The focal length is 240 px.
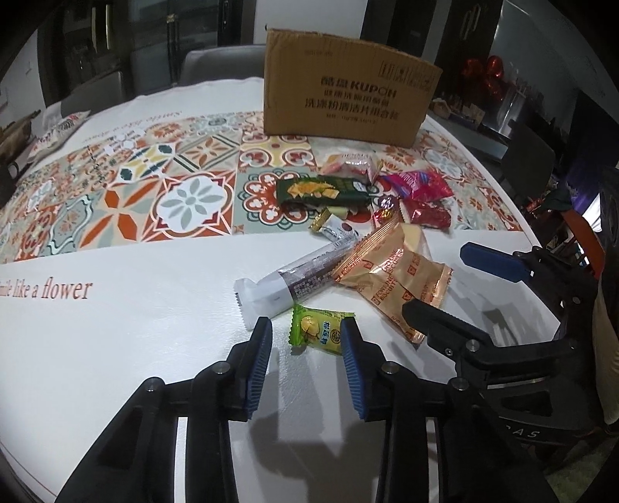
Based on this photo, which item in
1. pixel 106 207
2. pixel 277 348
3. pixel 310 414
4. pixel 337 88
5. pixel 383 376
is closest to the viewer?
pixel 383 376

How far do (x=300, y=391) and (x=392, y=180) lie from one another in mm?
233

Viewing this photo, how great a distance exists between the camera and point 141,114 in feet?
1.165

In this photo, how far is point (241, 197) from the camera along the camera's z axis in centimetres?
21.7

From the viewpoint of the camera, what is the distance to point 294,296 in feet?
0.511

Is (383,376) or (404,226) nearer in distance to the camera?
(383,376)

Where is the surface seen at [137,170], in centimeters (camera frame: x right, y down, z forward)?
(-22.0, -12.1, 23.5)

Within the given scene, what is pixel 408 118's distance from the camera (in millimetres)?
275

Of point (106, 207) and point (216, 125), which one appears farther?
point (216, 125)

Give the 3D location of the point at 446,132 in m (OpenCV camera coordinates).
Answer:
(0.326, -0.304, 0.425)

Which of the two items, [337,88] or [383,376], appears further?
[337,88]

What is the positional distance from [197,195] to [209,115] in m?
0.229

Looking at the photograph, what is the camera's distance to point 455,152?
370mm

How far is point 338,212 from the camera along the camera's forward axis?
0.207m

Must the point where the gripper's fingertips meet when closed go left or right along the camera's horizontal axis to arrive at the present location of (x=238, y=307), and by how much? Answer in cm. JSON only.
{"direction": "left", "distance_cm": 4.7}

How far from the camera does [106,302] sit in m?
0.142

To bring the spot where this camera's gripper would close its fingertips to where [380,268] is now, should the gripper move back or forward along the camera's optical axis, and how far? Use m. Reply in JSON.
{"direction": "forward", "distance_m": 0.021}

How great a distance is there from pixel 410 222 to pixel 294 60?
226 mm

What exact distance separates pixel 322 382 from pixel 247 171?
0.709ft

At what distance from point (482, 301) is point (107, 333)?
33.0 centimetres

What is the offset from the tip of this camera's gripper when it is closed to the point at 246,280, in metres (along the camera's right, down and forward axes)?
(-0.039, -0.023, 0.020)

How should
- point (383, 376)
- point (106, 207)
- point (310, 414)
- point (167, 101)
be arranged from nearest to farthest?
point (383, 376) < point (310, 414) < point (106, 207) < point (167, 101)

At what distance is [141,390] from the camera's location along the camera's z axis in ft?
0.200

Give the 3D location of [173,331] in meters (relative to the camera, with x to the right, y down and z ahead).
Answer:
(-0.092, 0.048, 0.142)

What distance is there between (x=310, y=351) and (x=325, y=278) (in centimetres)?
5.1

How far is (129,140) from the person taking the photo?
11.11 inches

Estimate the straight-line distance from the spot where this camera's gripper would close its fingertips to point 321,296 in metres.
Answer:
0.043
